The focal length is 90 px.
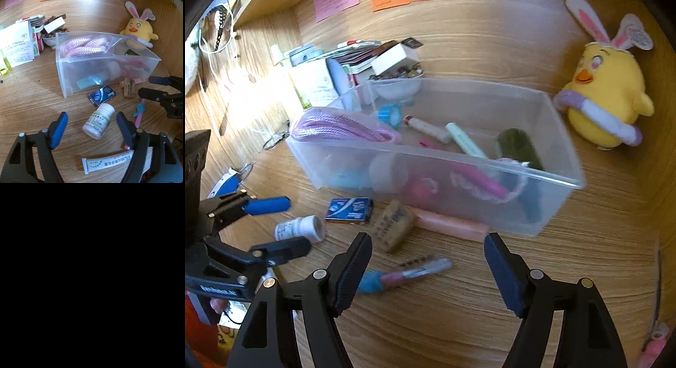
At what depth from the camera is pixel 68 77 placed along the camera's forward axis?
0.121 m

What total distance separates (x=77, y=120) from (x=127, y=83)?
117 mm

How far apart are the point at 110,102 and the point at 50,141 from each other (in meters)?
0.122

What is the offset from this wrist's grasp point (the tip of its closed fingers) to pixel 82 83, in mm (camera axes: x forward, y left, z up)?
(16, 16, 48)

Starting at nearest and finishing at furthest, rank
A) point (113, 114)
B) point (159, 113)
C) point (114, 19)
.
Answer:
point (113, 114) < point (159, 113) < point (114, 19)

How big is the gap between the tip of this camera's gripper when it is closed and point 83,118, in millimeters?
17

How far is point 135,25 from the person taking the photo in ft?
0.895

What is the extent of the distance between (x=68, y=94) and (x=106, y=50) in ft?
0.321

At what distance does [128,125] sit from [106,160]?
58 millimetres

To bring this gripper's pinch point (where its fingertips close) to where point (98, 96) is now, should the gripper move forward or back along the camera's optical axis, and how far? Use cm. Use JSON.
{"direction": "forward", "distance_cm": 2.5}

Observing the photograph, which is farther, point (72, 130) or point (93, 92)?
point (93, 92)

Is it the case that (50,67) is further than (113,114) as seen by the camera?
Yes

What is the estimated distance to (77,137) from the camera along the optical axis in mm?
113

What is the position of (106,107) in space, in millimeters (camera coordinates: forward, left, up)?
(119, -21, -23)

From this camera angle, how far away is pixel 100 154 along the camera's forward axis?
0.329ft

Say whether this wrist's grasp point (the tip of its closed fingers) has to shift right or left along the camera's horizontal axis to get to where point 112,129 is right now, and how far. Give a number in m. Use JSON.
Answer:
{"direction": "right", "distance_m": 0.031}

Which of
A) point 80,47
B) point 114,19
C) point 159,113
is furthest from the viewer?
point 114,19

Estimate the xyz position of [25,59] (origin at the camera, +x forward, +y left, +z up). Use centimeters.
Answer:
(20.6, 21.0, 10.3)

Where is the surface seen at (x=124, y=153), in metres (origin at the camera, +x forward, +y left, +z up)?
(0.092, -0.045, -0.087)

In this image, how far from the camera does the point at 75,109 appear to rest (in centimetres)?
14.2

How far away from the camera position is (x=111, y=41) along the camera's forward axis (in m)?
0.096

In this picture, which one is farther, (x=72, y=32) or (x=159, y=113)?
(x=72, y=32)

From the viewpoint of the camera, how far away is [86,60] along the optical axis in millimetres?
109

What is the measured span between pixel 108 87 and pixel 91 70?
59 mm

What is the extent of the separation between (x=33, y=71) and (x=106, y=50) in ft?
0.644

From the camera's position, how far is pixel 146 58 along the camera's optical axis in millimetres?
146

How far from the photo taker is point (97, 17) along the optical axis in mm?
293
